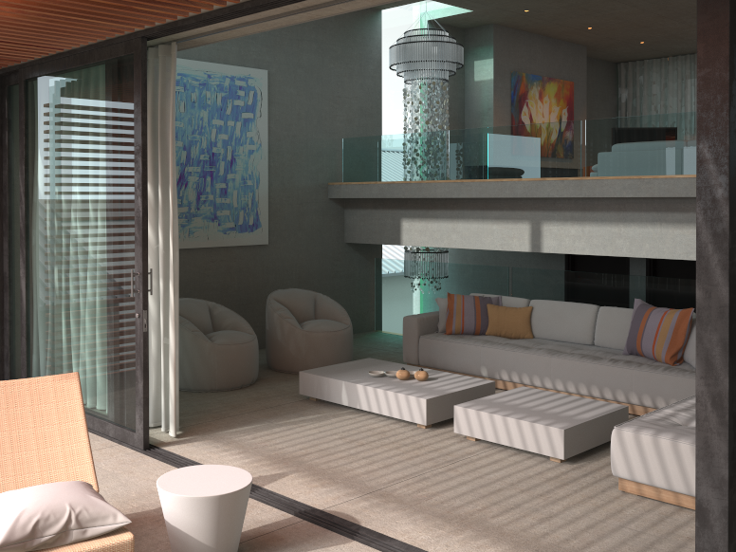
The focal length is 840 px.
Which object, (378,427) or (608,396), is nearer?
(378,427)

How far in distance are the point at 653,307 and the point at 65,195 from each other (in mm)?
5020

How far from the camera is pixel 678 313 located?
7.13 metres

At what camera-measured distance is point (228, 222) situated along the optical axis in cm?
939

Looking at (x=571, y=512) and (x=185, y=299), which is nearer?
(x=571, y=512)

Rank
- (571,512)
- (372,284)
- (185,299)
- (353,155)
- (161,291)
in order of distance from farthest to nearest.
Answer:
1. (372,284)
2. (353,155)
3. (185,299)
4. (161,291)
5. (571,512)

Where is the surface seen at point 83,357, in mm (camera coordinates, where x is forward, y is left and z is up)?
(6509, 2218, -633)

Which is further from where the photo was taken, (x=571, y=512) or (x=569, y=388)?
(x=569, y=388)

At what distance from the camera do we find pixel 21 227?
7.14 meters

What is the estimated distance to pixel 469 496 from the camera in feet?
16.8

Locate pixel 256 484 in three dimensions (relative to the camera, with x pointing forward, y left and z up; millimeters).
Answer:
(5290, 694, -1287)

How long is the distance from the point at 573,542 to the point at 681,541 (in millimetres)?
563

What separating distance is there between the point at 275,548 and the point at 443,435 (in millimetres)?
2265

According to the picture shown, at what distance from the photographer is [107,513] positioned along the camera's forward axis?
12.5 ft

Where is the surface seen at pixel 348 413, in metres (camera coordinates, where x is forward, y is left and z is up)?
(7.03, 0.16, -1.12)

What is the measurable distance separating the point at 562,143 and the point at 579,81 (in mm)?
5917

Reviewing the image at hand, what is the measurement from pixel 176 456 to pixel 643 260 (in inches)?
244

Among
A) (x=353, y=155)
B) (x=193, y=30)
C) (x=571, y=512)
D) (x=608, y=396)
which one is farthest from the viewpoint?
(x=353, y=155)

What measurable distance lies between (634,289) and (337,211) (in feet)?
12.4

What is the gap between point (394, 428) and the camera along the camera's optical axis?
21.6ft

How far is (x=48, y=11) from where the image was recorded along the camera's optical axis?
4.26 metres

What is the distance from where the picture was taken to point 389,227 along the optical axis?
10268 mm

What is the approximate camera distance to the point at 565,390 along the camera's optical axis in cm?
739
